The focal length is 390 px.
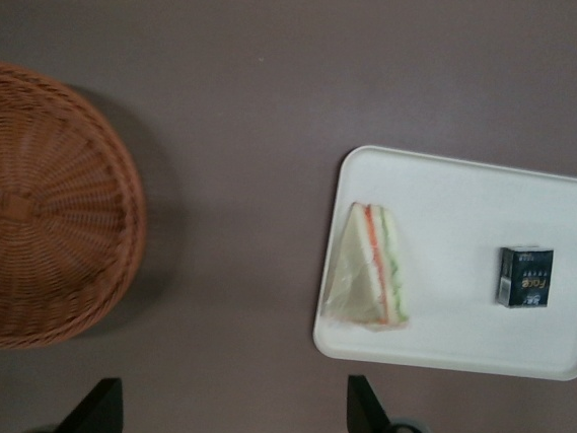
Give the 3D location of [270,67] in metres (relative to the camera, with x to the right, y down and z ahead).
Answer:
(-0.021, -0.168, 0.446)

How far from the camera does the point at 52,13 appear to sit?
424 millimetres

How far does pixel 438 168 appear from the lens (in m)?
0.47

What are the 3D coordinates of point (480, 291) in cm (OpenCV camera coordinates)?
(24.5, 9.6, 49.9)

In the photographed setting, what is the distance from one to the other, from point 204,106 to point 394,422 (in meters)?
0.47

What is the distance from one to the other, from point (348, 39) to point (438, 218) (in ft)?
0.78

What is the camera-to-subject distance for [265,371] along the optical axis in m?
0.50

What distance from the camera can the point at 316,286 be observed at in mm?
487

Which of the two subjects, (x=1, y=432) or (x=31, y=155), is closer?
(x=31, y=155)

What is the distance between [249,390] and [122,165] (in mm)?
318

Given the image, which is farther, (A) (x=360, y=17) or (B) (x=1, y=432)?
(B) (x=1, y=432)

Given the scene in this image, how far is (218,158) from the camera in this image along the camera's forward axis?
0.46 metres

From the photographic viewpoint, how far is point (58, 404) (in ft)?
1.60

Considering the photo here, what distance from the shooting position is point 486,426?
529 mm

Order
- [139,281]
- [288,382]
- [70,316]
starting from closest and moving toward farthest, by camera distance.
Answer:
[70,316]
[139,281]
[288,382]

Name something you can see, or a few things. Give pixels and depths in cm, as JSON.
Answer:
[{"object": "tray", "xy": [572, 219], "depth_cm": 49.1}, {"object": "basket", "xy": [35, 209], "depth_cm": 43.7}]

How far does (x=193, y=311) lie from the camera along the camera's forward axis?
1.579 ft

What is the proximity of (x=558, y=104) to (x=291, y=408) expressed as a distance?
0.50 m
